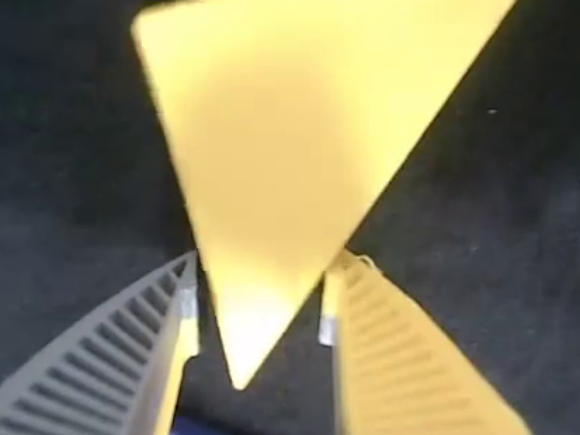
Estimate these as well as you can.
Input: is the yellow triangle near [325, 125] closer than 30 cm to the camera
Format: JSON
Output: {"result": true}
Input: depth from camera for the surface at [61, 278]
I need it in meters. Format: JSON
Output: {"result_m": 0.122}
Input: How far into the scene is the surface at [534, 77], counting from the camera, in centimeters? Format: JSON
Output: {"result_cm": 11.6}
